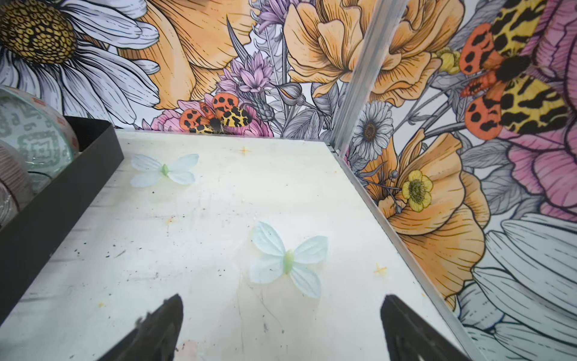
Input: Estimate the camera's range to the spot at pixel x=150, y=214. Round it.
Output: Its depth is about 26 centimeters.
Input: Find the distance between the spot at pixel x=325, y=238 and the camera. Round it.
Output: The camera is 29 centimeters from the spot at pixel x=325, y=238.
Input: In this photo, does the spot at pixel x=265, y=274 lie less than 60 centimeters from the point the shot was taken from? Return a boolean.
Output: True
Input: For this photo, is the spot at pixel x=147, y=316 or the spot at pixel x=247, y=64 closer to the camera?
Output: That's the spot at pixel x=147, y=316.
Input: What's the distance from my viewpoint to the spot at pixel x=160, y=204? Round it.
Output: Estimated at 28 centimeters.
